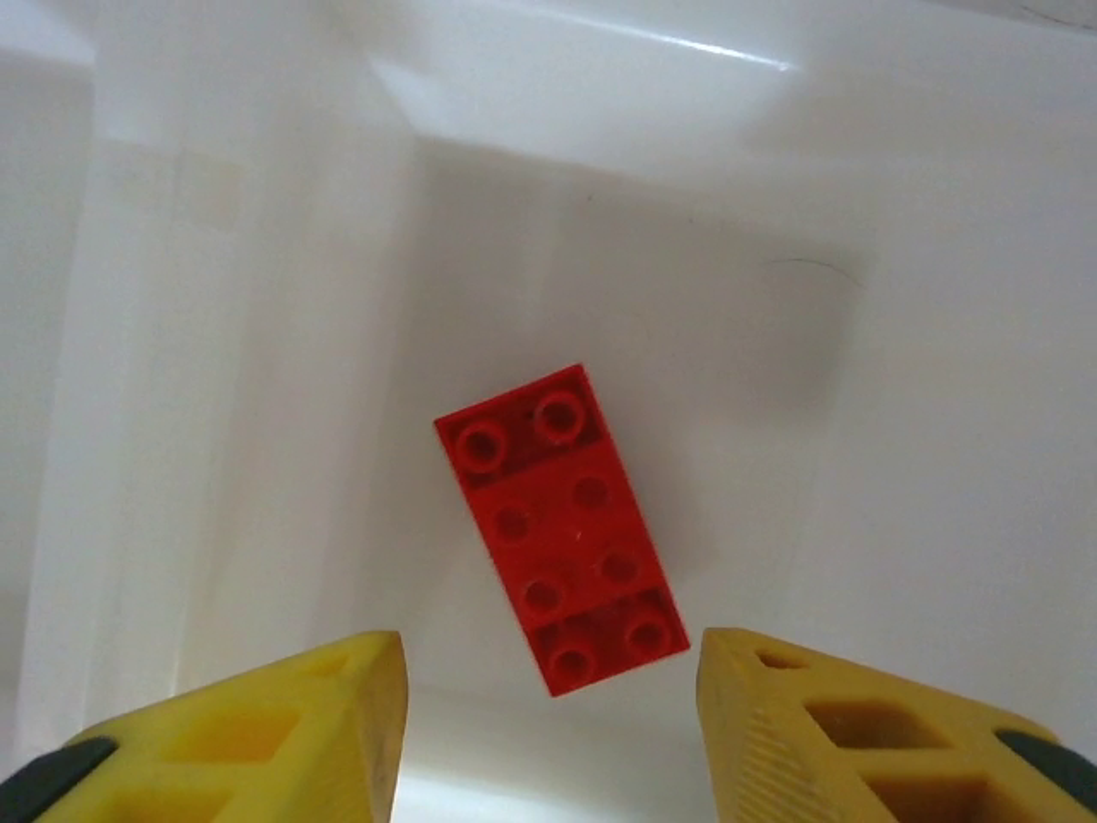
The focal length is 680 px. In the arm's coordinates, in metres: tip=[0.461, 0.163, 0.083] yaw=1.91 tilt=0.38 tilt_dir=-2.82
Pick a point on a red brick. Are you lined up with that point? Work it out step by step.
Red brick: pixel (564, 527)
Spot straight below the gripper: (549, 573)
Error right in the image: about 0.003 m
Error up in the image: about 0.009 m
Image right, in the arm's axes = (cos(yaw), sin(yaw)) = (cos(1.91), sin(1.91)) = (-0.333, 0.943)
Image up, in the arm's axes = (-sin(yaw), cos(yaw)) = (-0.943, -0.333)
Move = error right * image right + error up * image up = 0.003 * (-0.333, 0.943) + 0.009 * (-0.943, -0.333) = (-0.009, 0.000) m
Goal = tip + move = (0.461, 0.163) + (-0.009, 0.000) = (0.452, 0.163) m
Length of the move = sqrt((-0.009)^2 + 0.000^2) = 0.009 m
Lined up (within 0.02 m)? 0.009 < 0.02, so yes
